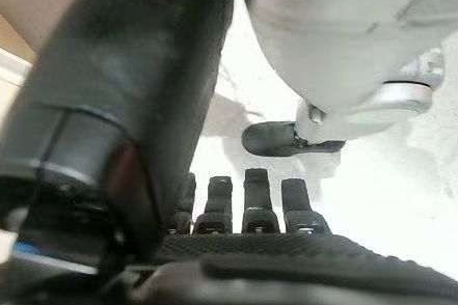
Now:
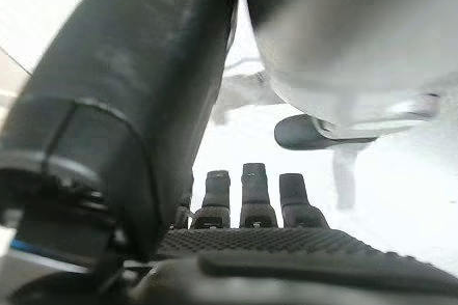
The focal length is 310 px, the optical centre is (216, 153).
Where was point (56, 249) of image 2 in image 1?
on the gripper
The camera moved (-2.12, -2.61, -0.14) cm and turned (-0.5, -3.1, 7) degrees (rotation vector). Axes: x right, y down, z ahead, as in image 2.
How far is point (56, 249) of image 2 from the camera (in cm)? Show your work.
Same point in image 1: it moves with the camera, so can't triangulate
Depth ≈ 5.4 cm
